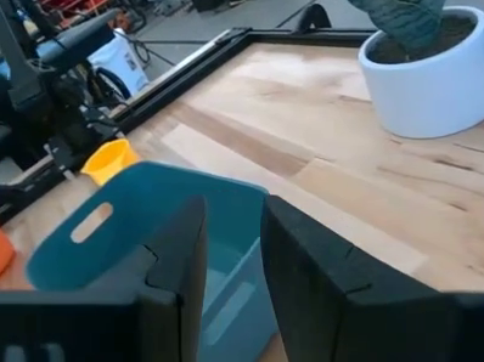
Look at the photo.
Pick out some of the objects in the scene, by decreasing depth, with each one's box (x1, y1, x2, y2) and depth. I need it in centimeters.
1. orange measuring cup: [81, 138, 140, 186]; 57.8 cm
2. teal plastic bin: [26, 162, 277, 362]; 22.6 cm

